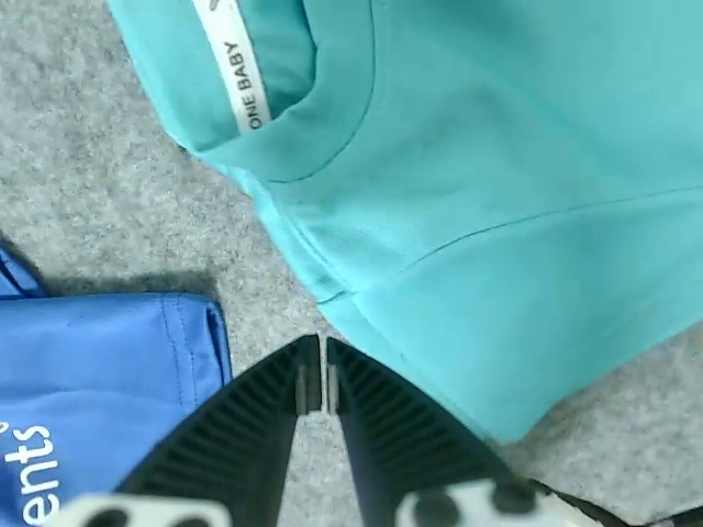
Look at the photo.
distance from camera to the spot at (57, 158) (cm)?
17.1 cm
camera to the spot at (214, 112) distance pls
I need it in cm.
16.3 cm
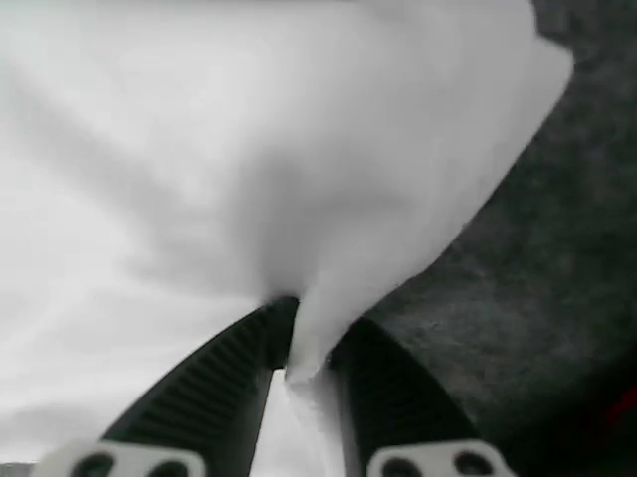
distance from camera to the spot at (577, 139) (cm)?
8.8 cm
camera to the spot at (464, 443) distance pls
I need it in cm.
7.6 cm
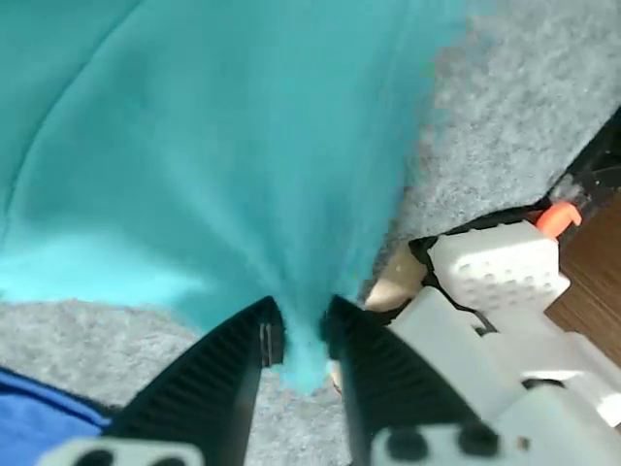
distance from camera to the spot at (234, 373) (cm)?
9.9 cm
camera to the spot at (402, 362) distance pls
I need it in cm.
10.0 cm
